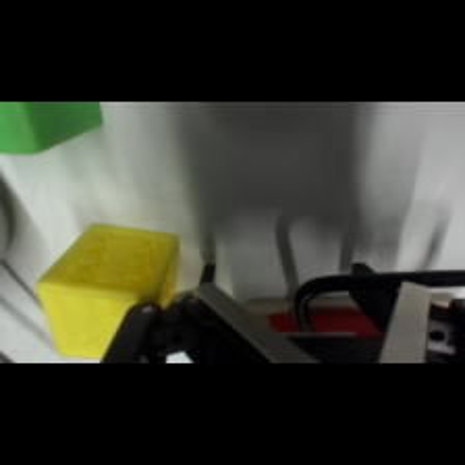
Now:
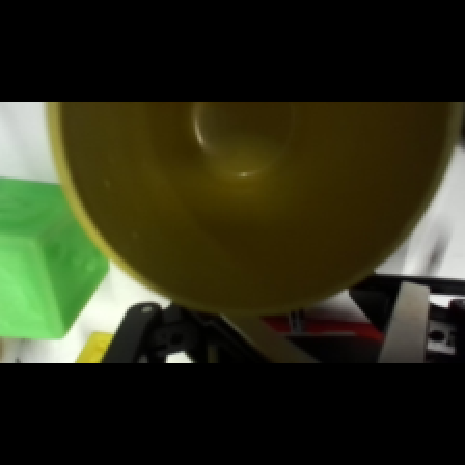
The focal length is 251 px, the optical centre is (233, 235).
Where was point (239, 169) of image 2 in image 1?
out of view
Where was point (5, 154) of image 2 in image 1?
out of view
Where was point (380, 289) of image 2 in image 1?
on the gripper
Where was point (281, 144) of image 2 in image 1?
out of view
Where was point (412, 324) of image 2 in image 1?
on the gripper
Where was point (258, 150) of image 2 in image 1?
out of view
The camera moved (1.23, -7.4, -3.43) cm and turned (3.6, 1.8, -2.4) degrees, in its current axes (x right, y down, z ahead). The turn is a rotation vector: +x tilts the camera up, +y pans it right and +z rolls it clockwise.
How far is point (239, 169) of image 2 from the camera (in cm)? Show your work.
In image 1: out of view, so can't triangulate
Estimated depth ≈ 12.4 cm
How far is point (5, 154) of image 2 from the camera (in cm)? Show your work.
In image 1: out of view, so can't triangulate
Estimated depth ≈ 12.9 cm
